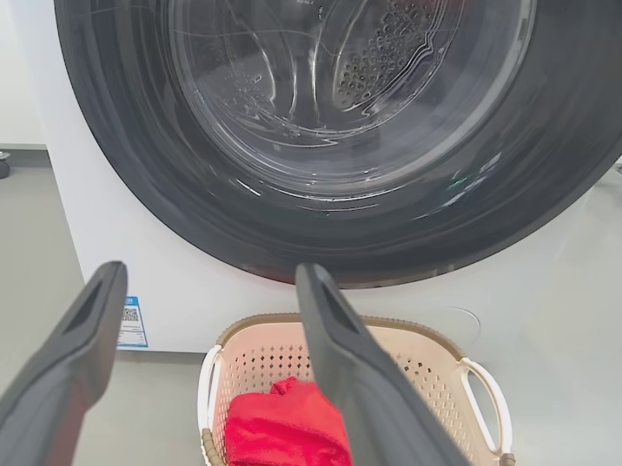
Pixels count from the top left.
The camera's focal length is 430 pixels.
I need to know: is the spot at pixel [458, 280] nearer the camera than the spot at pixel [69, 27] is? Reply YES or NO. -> NO.
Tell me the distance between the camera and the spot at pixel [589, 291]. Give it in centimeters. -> 87.5 centimeters.
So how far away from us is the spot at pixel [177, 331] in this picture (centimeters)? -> 58.1 centimeters.
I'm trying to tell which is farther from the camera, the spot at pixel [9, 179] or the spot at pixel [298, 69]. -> The spot at pixel [9, 179].
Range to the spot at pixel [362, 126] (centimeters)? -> 46.3 centimeters.
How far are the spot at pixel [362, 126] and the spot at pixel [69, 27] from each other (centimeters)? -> 29.8 centimeters.
